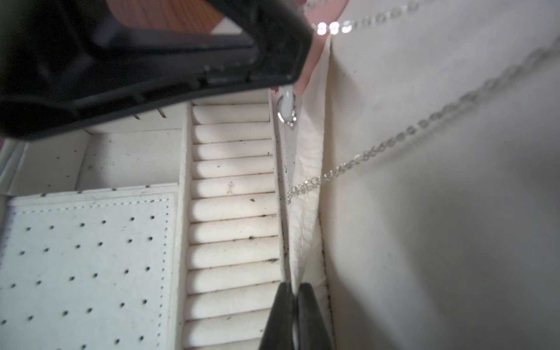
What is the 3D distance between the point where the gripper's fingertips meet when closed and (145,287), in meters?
0.12

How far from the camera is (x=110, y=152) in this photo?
0.21 metres

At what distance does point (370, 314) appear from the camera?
0.10 metres

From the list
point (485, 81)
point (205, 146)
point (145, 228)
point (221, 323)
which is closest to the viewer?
point (485, 81)

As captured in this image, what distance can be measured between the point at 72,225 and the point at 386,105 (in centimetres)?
23.7

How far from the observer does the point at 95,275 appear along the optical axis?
5.98 inches

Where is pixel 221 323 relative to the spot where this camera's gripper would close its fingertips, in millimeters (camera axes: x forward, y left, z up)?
(45, 46, -48)

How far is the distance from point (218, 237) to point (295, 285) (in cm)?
9.6

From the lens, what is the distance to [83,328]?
144mm

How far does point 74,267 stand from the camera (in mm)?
151

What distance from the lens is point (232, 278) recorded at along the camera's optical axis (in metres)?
0.15

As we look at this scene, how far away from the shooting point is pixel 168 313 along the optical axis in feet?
0.46

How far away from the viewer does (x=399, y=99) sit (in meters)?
0.06

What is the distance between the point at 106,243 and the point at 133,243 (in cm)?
2.1

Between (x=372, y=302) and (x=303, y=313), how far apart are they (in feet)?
0.14

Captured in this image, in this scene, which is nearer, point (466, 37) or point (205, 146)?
point (466, 37)

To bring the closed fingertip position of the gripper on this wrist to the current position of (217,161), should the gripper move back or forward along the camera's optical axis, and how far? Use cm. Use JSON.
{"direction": "forward", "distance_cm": 9.7}

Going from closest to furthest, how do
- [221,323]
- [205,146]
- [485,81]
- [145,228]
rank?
1. [485,81]
2. [221,323]
3. [145,228]
4. [205,146]

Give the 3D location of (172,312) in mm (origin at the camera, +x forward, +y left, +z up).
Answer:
(133, 76, -87)

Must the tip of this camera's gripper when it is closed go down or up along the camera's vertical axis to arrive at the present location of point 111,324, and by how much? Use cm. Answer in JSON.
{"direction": "down", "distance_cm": 5.2}

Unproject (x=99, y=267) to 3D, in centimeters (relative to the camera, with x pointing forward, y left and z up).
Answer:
(15.2, 14.4, -6.7)

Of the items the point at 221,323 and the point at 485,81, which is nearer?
the point at 485,81

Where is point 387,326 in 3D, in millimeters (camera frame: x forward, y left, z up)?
(86, -45, -62)

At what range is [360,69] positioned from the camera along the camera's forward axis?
0.249 ft

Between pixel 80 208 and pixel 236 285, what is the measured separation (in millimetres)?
147

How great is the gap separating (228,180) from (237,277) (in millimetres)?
79

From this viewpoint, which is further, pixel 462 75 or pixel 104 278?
pixel 104 278
